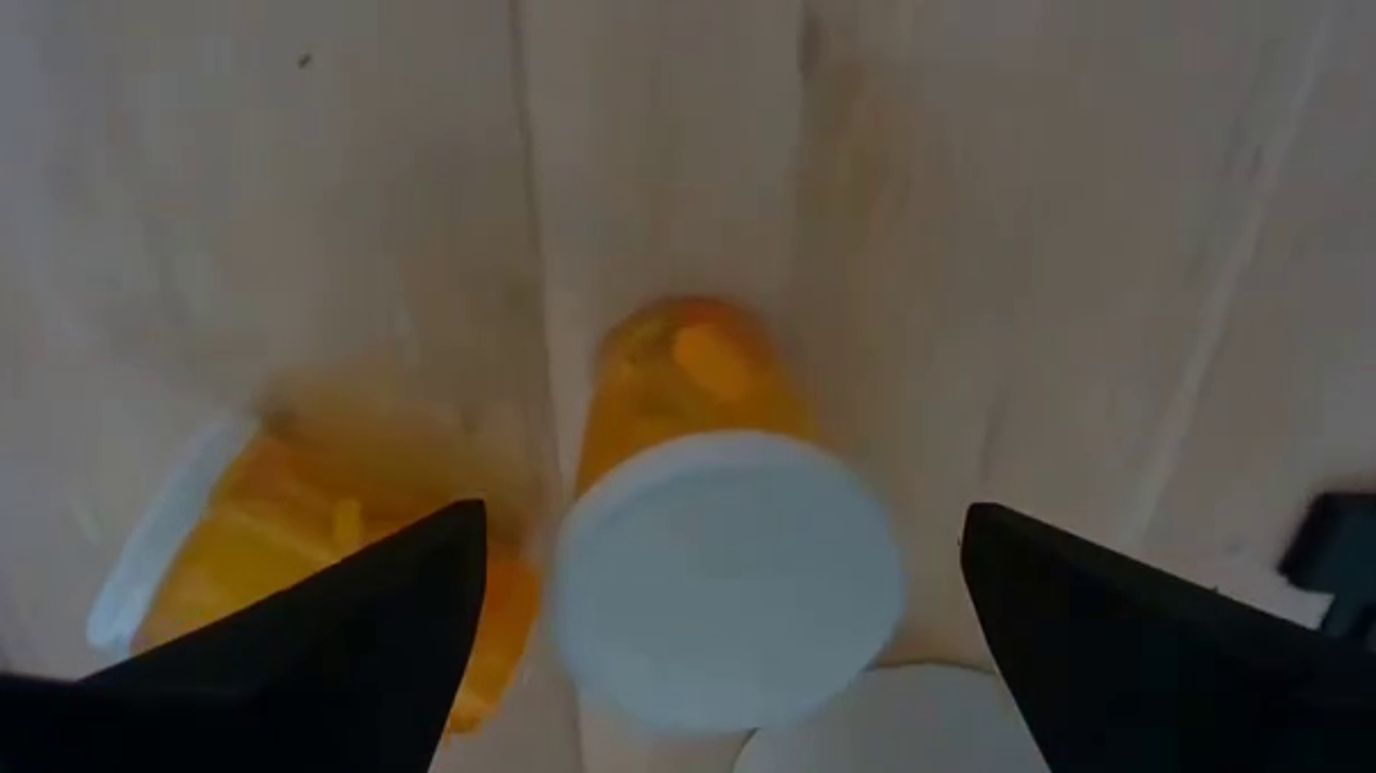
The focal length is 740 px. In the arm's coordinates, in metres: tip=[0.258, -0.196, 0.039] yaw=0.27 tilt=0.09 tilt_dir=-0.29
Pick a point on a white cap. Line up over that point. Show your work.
White cap: pixel (724, 567)
Where the gripper would land: (741, 544)
Offset right in the image ≈ -0.005 m
Offset up in the image ≈ 0.009 m, ignoring height (the point only appears below the landing spot because of the viewpoint)
Image right, in the arm's axes = (cos(yaw), sin(yaw)) = (cos(0.27), sin(0.27)) = (0.964, 0.267)
Image up, in the arm's axes = (-sin(yaw), cos(yaw)) = (-0.267, 0.964)
Move = offset right * image right + offset up * image up = -0.005 * (0.964, 0.267) + 0.009 * (-0.267, 0.964) = (-0.007, 0.007) m
Goal = tip + move = (0.258, -0.196) + (-0.007, 0.007) = (0.251, -0.189) m
Length of the move = sqrt((-0.007)^2 + 0.007^2) = 0.010 m
Lined up already (within 0.02 m)? 0.010 < 0.02, so yes
